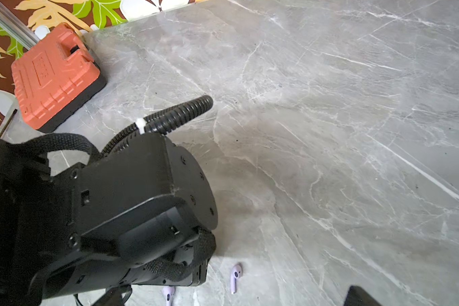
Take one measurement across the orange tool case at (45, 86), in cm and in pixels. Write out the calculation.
Real span: about 19.2 cm
Opposite edges: (20, 107), (87, 51)
Span in pixels = sqrt((87 - 20)^2 + (107 - 51)^2) = 87 px
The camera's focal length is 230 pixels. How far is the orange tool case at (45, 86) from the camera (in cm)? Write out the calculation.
Distance from the camera = focal length * real span / span in pixels = 230 * 19.2 / 87 = 50.8 cm
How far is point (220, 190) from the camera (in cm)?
35.4
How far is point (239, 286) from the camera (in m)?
0.295
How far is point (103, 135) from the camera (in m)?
0.484
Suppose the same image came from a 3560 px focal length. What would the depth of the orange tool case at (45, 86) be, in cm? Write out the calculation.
Distance from the camera = focal length * real span / span in pixels = 3560 * 19.2 / 87 = 785.7 cm
